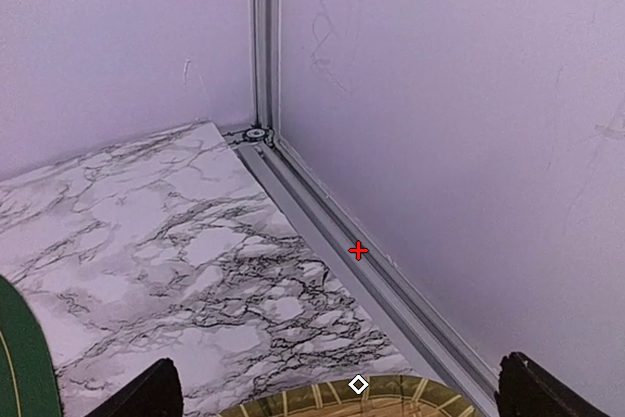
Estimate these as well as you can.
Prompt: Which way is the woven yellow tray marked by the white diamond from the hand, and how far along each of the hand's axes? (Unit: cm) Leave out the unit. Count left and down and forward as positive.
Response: -1.1, 9.5, 6.6

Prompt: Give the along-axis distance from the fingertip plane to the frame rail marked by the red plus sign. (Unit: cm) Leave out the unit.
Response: 25.2

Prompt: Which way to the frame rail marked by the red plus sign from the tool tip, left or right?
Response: right

